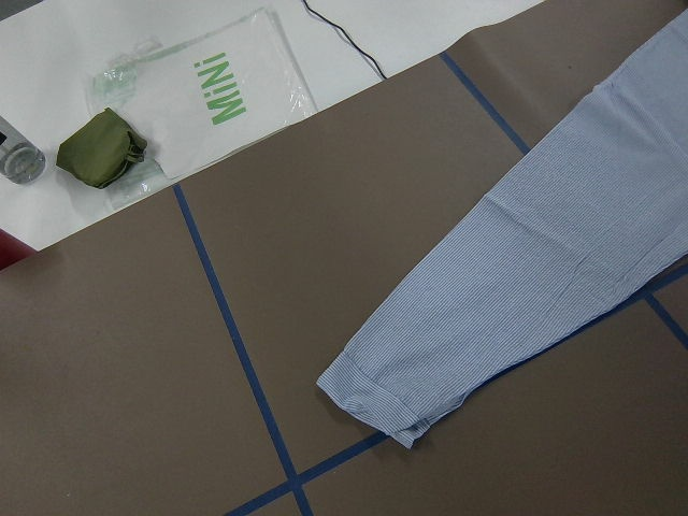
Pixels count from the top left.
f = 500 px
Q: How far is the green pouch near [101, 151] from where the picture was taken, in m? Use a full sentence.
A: From the viewpoint of this photo, the green pouch near [101, 151] is 0.777 m away.
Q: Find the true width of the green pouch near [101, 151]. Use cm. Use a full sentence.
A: A gripper closing on the green pouch near [101, 151] needs an opening of about 11.3 cm.
